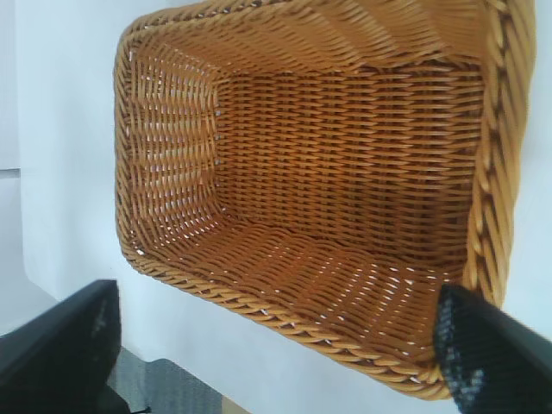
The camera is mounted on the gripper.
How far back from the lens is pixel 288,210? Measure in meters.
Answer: 0.343
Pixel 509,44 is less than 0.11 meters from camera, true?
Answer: No
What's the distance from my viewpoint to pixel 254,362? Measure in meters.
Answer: 0.391
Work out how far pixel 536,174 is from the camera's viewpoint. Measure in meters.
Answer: 0.238
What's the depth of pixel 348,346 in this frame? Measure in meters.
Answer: 0.222
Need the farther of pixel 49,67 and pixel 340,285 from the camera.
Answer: pixel 49,67
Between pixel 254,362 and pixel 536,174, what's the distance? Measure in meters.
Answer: 0.271
